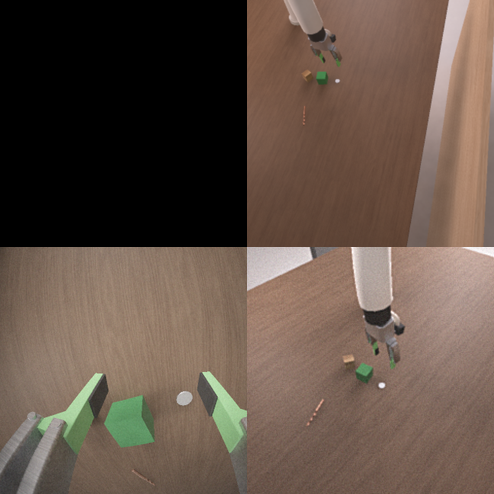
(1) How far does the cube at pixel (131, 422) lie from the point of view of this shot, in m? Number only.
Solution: 0.116
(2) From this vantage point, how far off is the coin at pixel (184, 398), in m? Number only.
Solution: 0.136
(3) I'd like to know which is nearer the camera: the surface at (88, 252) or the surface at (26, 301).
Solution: surface at (88, 252)
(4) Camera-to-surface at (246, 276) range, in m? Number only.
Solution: 0.078
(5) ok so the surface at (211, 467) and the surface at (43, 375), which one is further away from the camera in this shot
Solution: surface at (211, 467)
